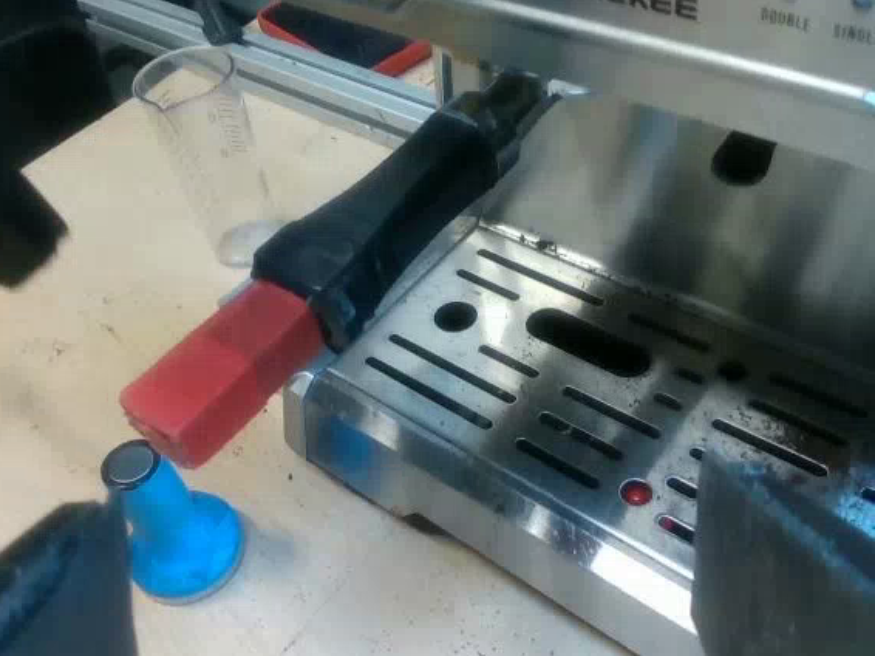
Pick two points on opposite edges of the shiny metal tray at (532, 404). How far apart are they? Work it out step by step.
Actual size ~ 13.2 cm
Edge pixels: (507, 569), (666, 300)
Size in pixels = sqrt((666 - 507)**2 + (569 - 300)**2) = 312 px
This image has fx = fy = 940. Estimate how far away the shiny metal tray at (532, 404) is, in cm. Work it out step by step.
Distance = focal length * actual size / size in pixels = 940 * 13.2 / 312 = 39.8 cm
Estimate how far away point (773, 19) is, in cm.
17.0
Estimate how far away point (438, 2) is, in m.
0.221
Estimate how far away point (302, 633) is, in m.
0.382
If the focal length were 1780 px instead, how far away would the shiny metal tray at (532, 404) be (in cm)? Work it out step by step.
Distance = focal length * actual size / size in pixels = 1780 * 13.2 / 312 = 75.3 cm
